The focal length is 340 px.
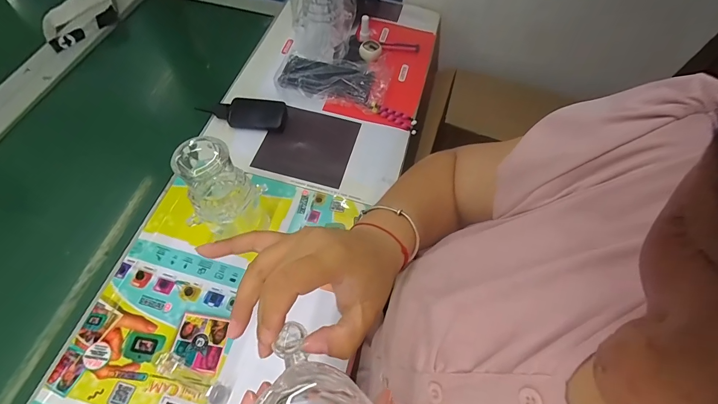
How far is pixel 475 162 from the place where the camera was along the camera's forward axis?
1.263 feet

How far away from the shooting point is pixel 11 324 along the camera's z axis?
703mm

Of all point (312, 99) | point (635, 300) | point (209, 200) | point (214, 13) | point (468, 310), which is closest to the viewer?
point (635, 300)

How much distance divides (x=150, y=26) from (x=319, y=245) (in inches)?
32.06

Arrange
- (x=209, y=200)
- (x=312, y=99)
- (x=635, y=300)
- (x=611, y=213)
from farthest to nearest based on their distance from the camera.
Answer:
(x=312, y=99), (x=209, y=200), (x=611, y=213), (x=635, y=300)

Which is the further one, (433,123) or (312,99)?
(433,123)

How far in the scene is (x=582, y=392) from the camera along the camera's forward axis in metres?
0.197

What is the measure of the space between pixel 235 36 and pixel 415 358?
0.752 m

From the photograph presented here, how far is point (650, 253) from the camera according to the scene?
112mm

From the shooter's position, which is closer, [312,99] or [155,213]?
[155,213]

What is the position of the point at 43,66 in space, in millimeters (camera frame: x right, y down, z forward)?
(-583, -250, 632)

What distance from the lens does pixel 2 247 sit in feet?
2.298

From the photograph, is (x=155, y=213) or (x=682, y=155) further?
(x=155, y=213)

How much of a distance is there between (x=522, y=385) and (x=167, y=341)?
1.292ft

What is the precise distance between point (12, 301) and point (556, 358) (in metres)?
0.983

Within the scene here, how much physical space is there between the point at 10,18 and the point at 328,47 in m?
0.867

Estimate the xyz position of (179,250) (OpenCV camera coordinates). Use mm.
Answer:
(-247, 67, 471)

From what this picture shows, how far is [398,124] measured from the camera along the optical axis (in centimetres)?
59.6

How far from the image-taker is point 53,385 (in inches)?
15.11

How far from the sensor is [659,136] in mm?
208

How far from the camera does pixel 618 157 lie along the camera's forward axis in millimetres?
219

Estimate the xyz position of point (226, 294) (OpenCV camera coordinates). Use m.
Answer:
(-0.172, 0.121, 0.446)

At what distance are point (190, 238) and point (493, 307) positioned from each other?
410 mm
